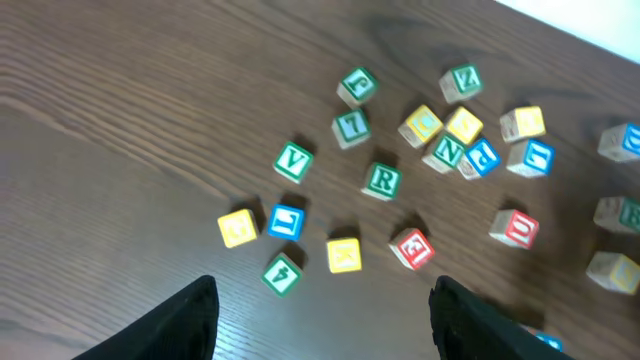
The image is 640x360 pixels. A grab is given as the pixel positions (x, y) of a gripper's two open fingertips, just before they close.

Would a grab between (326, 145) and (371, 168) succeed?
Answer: No

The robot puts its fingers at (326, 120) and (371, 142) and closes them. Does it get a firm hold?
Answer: Yes

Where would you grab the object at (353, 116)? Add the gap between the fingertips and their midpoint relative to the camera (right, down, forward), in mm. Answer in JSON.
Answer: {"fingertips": [[327, 140], [370, 123]], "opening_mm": 52, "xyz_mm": [29, -53, 357]}

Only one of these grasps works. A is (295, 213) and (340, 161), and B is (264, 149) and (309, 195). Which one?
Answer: B

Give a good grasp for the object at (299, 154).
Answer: [[272, 152], [314, 178]]

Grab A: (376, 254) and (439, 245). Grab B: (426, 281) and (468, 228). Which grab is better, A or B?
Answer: A

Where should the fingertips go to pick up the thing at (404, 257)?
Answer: [[389, 263], [425, 231]]

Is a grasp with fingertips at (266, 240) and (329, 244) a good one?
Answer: No

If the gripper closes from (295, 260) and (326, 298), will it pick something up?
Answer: No

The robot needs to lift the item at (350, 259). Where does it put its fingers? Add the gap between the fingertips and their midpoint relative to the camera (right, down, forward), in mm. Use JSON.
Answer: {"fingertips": [[316, 254], [365, 251]], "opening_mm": 52, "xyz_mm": [19, 76, 340]}

